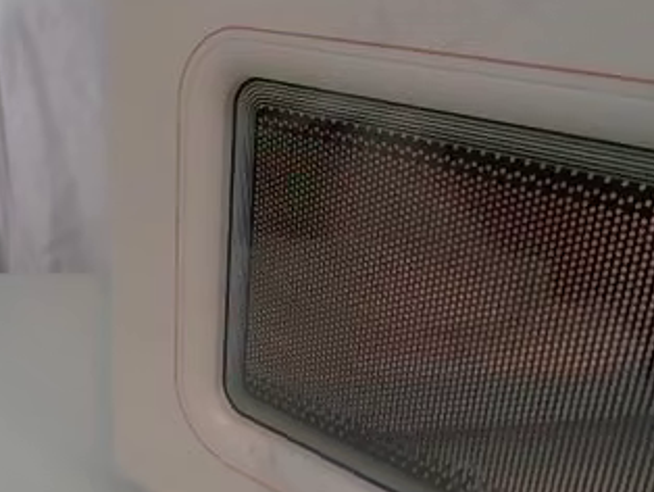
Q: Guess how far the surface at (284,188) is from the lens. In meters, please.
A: 0.270 meters.
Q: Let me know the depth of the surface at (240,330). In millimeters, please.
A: I'd estimate 298 millimeters.
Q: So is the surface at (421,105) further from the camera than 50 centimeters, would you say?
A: no
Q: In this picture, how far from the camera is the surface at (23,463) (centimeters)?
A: About 39.3 centimeters.
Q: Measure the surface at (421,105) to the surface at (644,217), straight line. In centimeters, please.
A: They're about 6.4 centimeters apart.
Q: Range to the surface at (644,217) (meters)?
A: 0.212 meters from the camera.
